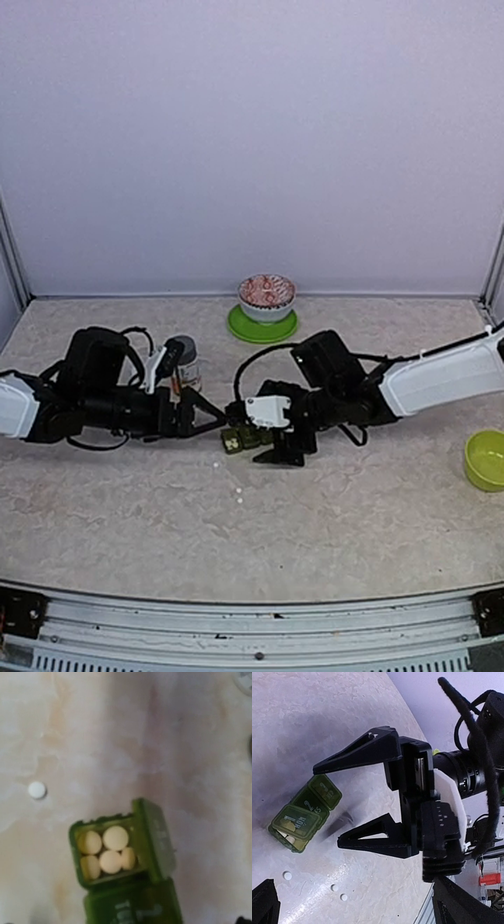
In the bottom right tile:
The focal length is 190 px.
Q: Need the left-right offset of the containers seen at (305, 813) wrt the fingertips. A rough figure will do. Spell it out.
A: left by four centimetres
Q: How far should I advance the hand so its fingertips are level with the containers seen at (305, 813)? A rough figure will do. Spell it out.
A: seven centimetres
